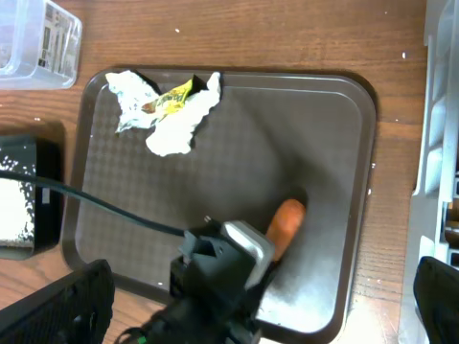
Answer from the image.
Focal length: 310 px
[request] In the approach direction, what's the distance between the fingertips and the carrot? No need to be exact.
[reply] 21 cm
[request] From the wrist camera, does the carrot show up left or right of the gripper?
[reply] Right
